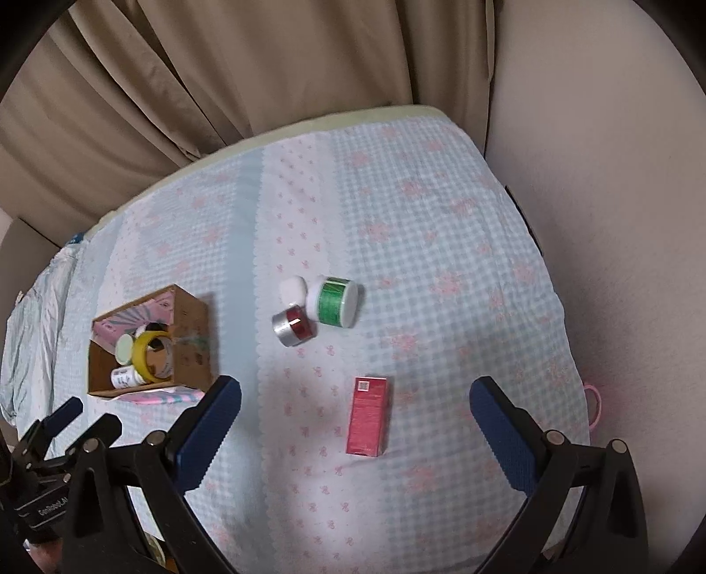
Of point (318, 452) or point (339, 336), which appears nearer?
point (318, 452)

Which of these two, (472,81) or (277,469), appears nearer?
(277,469)

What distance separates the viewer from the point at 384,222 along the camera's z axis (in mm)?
458

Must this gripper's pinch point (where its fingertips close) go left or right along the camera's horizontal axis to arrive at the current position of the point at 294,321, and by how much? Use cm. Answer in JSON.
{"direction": "left", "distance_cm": 8.4}

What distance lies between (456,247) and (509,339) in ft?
0.556

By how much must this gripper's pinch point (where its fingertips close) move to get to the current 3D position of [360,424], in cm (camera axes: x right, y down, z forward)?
(0.7, 11.6, 18.0)

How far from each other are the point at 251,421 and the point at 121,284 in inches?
22.12

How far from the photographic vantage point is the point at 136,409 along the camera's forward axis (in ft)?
1.301

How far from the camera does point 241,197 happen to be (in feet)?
1.810

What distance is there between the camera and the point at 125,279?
542mm

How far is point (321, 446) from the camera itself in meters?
0.338

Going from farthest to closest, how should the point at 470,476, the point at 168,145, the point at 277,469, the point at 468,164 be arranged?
the point at 168,145, the point at 468,164, the point at 277,469, the point at 470,476

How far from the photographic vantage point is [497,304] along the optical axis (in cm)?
37.1

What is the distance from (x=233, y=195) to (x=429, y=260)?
46.6cm

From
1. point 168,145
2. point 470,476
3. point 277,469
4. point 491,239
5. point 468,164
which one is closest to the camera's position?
point 470,476

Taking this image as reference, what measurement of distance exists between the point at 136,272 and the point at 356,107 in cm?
76.0

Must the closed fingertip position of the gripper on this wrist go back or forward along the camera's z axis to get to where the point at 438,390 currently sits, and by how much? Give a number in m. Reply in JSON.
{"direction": "forward", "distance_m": 0.213}

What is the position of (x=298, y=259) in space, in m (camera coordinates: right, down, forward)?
(-0.095, -0.072, 0.460)

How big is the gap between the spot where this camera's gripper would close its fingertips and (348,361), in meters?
0.256

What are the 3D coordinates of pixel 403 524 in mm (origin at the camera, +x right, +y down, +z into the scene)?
(68, 304, 273)

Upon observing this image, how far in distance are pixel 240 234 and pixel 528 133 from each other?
0.716 m

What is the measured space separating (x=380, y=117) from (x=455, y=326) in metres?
0.563

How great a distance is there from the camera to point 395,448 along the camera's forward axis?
0.321 m

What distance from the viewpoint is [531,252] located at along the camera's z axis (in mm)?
391

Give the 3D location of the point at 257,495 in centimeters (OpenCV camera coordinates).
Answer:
(-14.7, 29.6, 31.6)

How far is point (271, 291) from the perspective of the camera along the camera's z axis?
0.446 meters

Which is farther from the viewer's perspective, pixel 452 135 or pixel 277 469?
pixel 452 135
